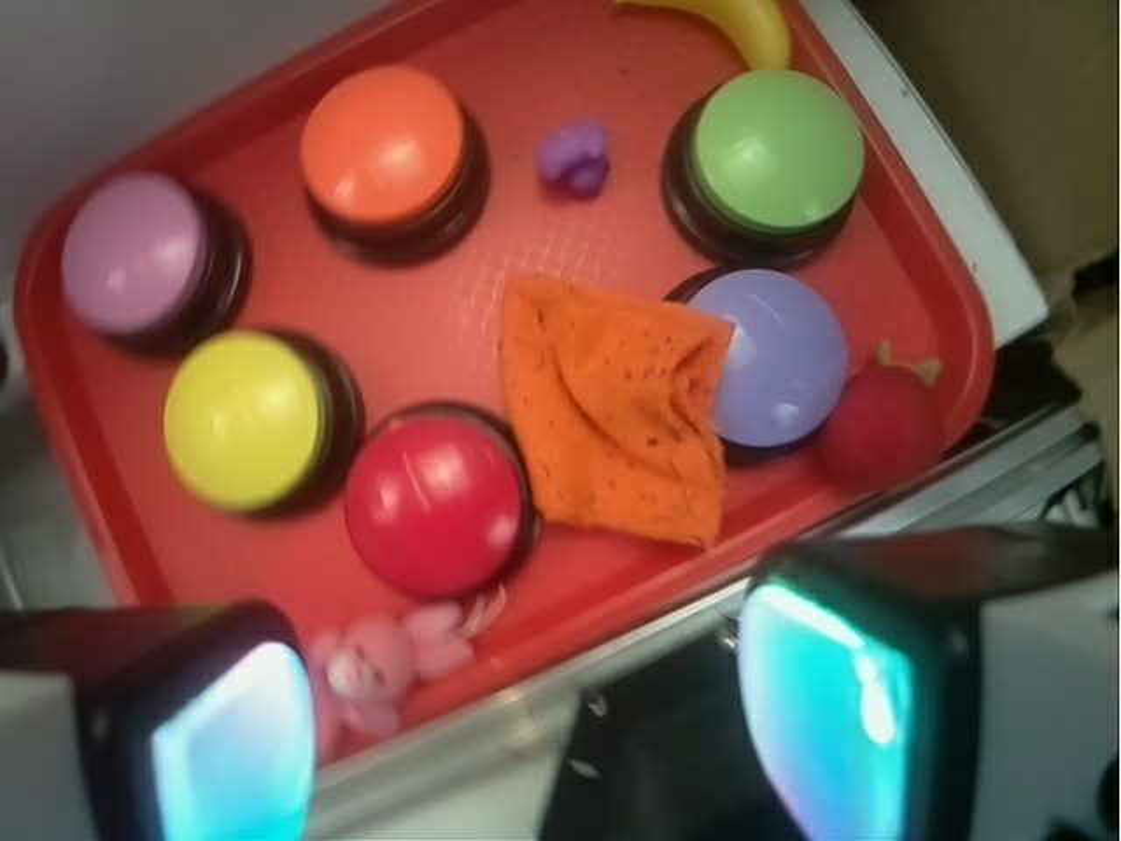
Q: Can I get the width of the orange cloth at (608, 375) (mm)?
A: Around 84 millimeters.
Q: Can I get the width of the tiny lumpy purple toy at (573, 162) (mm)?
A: Around 30 millimeters.
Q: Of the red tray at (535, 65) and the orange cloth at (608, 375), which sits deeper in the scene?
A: The red tray.
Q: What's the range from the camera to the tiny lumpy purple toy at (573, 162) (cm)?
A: Around 24.7 centimeters.
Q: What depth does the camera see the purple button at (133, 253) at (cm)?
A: Around 25.2 centimeters.
